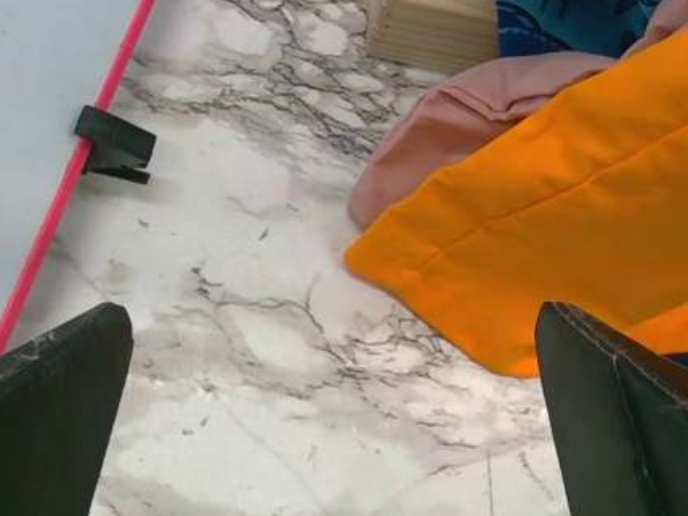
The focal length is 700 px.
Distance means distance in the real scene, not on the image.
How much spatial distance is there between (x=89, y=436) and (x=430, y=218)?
0.18 metres

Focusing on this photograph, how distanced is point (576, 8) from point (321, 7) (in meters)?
0.14

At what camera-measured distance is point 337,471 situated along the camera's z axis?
0.31 meters

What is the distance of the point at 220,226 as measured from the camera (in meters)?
0.33

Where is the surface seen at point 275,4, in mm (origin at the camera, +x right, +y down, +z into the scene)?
(-37, -138, 372)

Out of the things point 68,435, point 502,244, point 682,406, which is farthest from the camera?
point 502,244

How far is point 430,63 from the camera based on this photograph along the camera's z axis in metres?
0.37

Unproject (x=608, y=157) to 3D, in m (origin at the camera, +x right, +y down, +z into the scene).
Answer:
(0.083, -0.031, 0.213)

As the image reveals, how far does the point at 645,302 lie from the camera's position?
286 mm

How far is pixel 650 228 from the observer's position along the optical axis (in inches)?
9.16

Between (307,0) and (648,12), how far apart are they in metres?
0.20

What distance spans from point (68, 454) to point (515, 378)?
254 millimetres

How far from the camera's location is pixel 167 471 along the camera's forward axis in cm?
29.7

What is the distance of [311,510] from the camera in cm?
30.3

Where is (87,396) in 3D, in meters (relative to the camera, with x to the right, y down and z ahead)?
(-0.046, 0.025, 0.127)

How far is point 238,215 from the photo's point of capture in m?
0.33

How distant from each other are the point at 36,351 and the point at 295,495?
21.2cm

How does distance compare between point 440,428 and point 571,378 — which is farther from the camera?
point 440,428

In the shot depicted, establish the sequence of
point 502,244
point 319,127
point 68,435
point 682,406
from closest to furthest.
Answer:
point 682,406
point 68,435
point 502,244
point 319,127

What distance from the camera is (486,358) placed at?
1.087 feet

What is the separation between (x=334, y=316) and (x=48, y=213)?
0.431 feet

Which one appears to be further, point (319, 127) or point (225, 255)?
point (319, 127)

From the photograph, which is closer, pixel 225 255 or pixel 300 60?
pixel 225 255
